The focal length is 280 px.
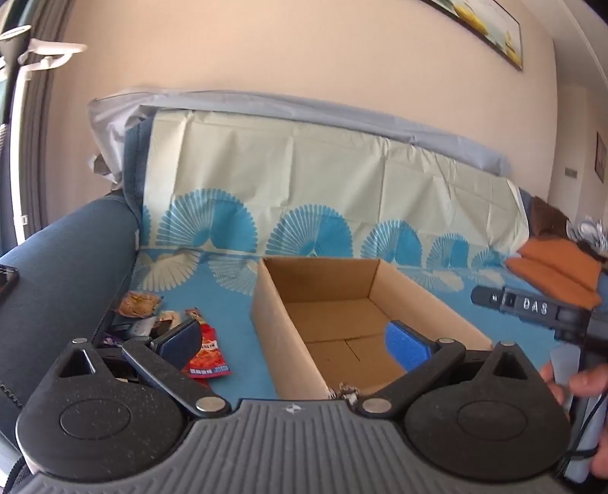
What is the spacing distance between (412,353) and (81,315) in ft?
1.36

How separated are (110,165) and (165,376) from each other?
794 mm

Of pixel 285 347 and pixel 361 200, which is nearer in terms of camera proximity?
pixel 285 347

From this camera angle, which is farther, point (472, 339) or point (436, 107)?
point (436, 107)

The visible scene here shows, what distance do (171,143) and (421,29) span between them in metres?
1.17

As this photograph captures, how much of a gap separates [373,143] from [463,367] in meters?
0.89

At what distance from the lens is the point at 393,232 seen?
89.6 cm

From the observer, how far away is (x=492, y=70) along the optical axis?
100.4cm

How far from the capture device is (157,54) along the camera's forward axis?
70.3cm

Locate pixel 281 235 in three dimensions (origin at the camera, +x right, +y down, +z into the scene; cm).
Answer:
(-3.7, -5.0, 76.4)

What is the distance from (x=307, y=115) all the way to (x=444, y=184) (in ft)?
1.89

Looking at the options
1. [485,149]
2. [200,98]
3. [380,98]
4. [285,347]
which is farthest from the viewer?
[485,149]

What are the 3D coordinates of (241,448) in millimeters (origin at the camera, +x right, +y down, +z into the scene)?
(-11, 38, 45)

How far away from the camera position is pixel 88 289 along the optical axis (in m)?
0.35

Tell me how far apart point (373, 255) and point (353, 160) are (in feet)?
1.01

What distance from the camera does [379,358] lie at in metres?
0.44

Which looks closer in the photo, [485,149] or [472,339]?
[472,339]

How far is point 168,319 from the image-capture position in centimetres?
42.7

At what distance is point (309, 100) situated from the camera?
863mm

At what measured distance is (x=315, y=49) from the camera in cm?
83.4

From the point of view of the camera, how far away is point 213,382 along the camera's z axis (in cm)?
36.8

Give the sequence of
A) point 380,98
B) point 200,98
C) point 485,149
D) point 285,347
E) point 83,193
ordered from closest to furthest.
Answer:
point 285,347
point 200,98
point 83,193
point 380,98
point 485,149

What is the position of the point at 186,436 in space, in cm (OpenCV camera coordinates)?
(-2.3, 3.8, 4.7)
